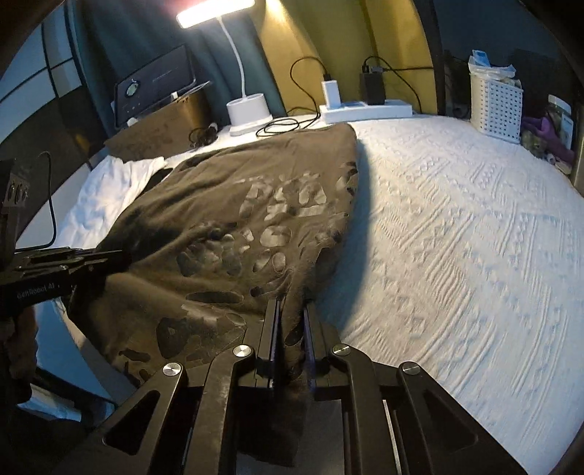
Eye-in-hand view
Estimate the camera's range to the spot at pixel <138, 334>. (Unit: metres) 0.123
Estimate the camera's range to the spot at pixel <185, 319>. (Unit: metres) 0.124
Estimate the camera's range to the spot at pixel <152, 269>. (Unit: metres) 0.161
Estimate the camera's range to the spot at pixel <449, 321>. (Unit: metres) 0.108
